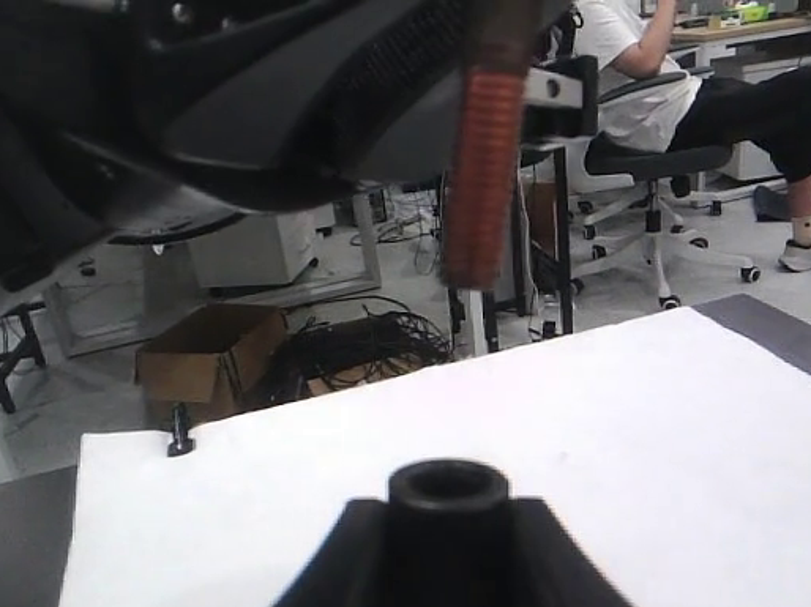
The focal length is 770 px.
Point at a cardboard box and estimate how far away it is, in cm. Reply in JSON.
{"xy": [209, 361], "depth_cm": 199.7}
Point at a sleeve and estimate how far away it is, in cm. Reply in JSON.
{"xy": [605, 35], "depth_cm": 220.1}
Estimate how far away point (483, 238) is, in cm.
10.5
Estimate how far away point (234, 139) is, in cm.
13.4
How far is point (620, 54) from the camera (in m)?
2.222
